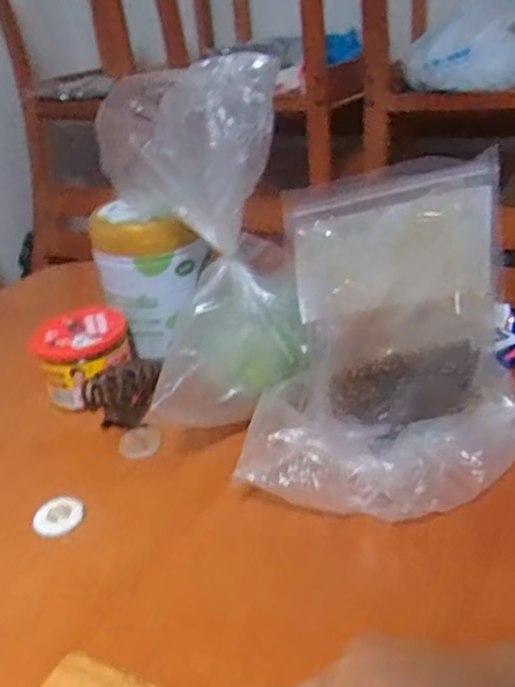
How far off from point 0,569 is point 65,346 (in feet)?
0.783

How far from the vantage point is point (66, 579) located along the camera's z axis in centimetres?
51.4

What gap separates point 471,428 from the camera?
54.7 cm

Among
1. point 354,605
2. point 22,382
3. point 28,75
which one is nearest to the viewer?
point 354,605

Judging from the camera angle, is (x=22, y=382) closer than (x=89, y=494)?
No

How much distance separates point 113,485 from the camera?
596mm

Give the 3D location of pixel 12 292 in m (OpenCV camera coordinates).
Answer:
(-0.356, -0.074, 0.947)

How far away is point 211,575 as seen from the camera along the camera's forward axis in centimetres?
50.3

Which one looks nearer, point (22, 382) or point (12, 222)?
point (22, 382)

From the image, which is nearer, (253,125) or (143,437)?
(253,125)

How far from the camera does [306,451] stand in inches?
20.45

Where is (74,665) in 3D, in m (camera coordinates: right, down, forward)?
(-0.115, 0.202, 0.419)

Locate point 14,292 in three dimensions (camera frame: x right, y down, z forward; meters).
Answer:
(-0.354, -0.075, 0.948)

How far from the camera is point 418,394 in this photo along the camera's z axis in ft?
1.847

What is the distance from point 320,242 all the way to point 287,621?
0.942ft

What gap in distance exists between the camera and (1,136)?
5.363ft

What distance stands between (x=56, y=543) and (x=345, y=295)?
317mm

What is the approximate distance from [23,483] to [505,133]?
1.100 meters

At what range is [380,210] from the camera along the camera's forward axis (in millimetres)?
528

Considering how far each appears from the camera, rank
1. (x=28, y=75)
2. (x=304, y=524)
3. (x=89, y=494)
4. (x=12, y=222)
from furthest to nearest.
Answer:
(x=12, y=222), (x=28, y=75), (x=89, y=494), (x=304, y=524)

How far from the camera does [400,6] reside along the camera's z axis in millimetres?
1224

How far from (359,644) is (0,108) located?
5.360ft

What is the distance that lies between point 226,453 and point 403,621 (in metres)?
0.211
